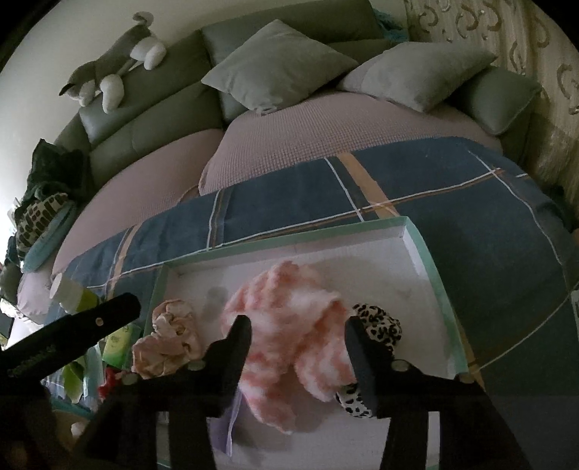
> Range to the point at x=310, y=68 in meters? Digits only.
0.591
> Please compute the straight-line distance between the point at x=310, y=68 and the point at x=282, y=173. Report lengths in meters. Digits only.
0.472
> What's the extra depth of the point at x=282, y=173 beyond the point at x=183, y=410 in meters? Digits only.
0.331
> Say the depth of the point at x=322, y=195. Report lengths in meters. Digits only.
0.312
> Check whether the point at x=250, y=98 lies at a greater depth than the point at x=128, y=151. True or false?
false
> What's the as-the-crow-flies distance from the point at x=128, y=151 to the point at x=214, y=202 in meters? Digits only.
0.782
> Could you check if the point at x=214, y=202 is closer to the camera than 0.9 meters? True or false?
true
